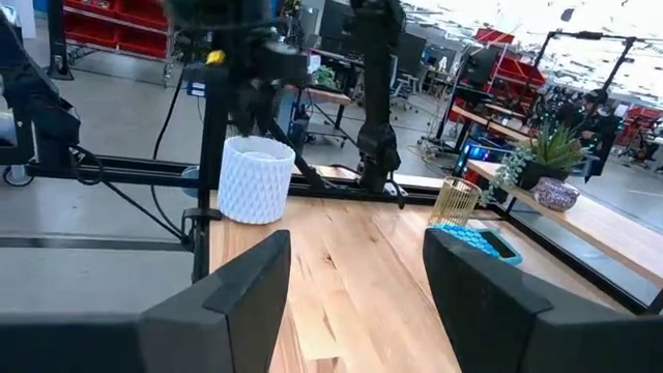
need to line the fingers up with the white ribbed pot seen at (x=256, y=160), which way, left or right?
left
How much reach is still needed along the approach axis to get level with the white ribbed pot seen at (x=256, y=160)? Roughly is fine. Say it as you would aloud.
sixteen inches
